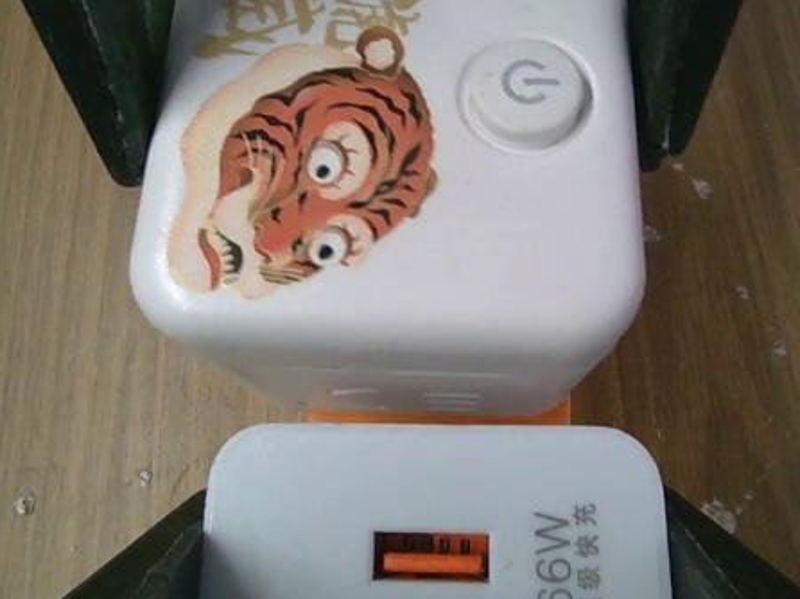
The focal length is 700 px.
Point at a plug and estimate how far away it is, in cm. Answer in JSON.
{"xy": [440, 567], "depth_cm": 7.5}
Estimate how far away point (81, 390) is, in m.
0.167
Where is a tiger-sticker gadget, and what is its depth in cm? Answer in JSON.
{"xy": [309, 155], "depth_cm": 7.7}
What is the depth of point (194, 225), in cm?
7.5
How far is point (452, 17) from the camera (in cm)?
8.1
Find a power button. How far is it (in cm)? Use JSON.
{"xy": [524, 95], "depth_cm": 7.7}
